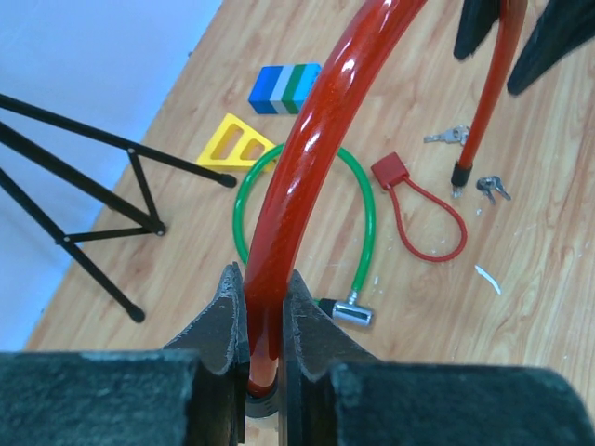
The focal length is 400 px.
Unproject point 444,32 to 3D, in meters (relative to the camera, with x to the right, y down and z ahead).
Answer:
(0.191, -0.248, 0.537)

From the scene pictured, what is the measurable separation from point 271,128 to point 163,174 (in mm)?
199

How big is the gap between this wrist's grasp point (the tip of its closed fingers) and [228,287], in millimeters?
33

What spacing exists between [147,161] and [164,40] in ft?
0.766

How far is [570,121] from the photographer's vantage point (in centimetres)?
42.5

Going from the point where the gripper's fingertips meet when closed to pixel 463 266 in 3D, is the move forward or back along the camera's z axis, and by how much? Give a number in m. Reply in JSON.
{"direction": "forward", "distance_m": 0.257}

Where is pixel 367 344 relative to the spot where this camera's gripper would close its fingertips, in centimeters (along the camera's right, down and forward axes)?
(8.1, 10.4, 26.1)

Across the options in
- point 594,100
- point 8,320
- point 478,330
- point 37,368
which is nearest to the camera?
point 37,368

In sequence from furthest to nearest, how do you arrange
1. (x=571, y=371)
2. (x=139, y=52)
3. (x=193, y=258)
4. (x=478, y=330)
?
(x=139, y=52)
(x=193, y=258)
(x=478, y=330)
(x=571, y=371)

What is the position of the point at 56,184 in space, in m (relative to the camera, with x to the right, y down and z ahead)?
(-0.388, -0.062, 0.620)

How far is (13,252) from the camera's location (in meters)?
0.587

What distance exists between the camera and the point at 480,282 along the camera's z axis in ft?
1.292

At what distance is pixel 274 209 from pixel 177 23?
2.529 ft

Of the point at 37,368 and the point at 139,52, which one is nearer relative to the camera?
the point at 37,368

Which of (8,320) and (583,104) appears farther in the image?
(8,320)

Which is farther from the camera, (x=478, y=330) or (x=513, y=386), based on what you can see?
(x=478, y=330)

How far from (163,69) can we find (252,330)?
75.6 centimetres

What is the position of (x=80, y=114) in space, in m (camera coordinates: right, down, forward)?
(-0.353, -0.176, 0.629)

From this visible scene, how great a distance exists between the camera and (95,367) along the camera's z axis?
33 millimetres

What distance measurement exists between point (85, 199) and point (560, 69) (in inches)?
27.28

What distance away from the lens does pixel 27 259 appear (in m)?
0.607

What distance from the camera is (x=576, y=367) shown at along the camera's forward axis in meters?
0.339

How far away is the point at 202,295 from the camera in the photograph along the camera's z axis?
1.691 feet

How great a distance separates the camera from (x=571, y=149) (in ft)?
1.355

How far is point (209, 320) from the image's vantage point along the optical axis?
9.4 centimetres

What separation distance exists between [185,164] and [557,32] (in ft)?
1.347

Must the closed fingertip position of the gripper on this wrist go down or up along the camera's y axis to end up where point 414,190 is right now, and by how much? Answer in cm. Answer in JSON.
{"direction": "up", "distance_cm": 5.5}
